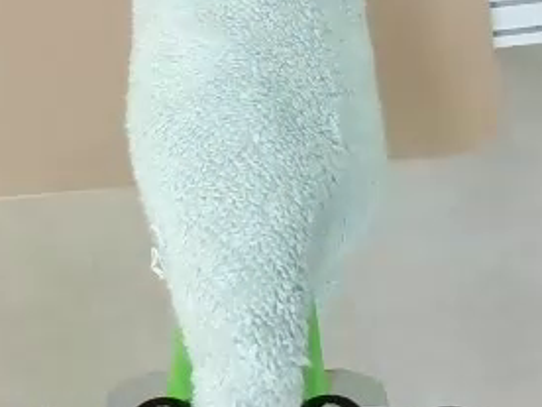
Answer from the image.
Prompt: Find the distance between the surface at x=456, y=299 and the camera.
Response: Looking through the camera, the surface at x=456, y=299 is about 163.0 cm away.

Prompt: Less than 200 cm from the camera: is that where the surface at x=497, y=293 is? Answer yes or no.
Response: yes

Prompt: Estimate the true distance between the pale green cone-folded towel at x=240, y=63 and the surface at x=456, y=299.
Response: A string stretched from the pale green cone-folded towel at x=240, y=63 to the surface at x=456, y=299 would measure 157.6 cm.

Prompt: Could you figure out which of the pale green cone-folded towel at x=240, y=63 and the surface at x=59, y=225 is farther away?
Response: As for the pale green cone-folded towel at x=240, y=63 and the surface at x=59, y=225, the farther away is the surface at x=59, y=225.

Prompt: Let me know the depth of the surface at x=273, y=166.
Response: The photo places the surface at x=273, y=166 at a depth of 13.5 cm.

